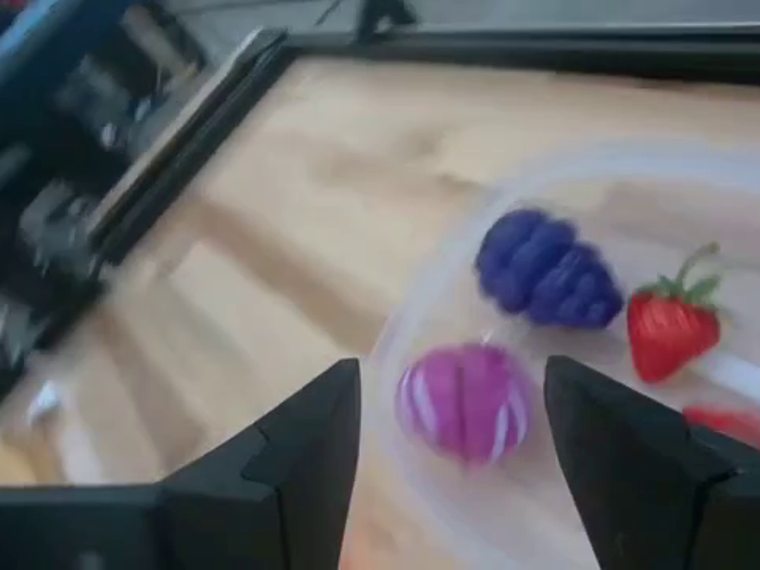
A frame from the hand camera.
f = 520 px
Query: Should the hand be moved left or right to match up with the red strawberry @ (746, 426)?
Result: right
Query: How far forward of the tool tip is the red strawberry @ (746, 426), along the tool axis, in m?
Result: 0.049 m
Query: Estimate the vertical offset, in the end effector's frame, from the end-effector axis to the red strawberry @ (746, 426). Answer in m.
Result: down by 0.048 m
